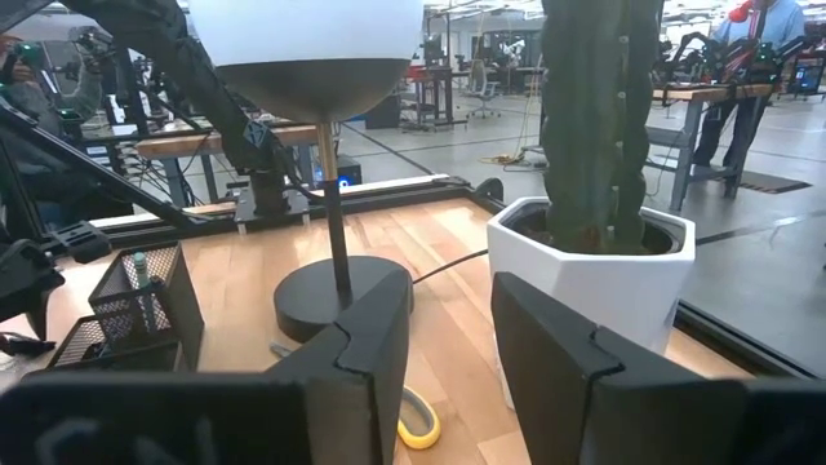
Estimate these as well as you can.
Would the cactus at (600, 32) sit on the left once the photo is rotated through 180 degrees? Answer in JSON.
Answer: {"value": "yes"}
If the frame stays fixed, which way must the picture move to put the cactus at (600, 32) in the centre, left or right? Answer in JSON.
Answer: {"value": "left"}
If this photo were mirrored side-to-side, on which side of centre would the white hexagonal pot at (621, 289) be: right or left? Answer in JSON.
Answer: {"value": "left"}
